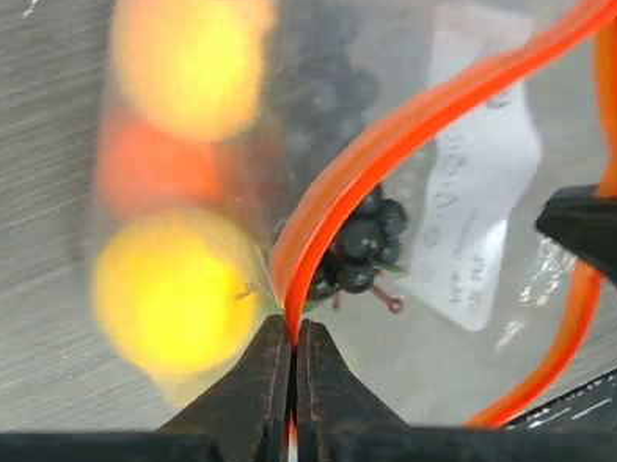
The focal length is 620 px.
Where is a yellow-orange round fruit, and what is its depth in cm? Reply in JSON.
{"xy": [195, 5], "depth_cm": 35.9}
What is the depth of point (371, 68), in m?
0.388
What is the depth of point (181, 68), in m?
0.362
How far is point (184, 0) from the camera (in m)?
0.358
